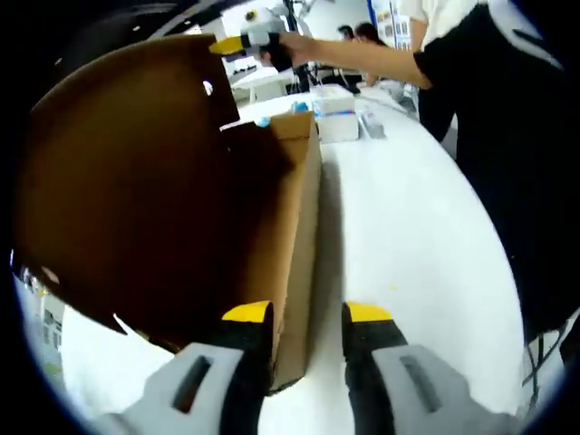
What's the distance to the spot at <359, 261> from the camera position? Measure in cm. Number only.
18.9
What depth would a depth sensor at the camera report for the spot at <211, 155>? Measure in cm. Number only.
22.7
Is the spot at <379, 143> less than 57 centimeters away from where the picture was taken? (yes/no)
Yes.
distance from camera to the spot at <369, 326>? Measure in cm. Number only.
8.0
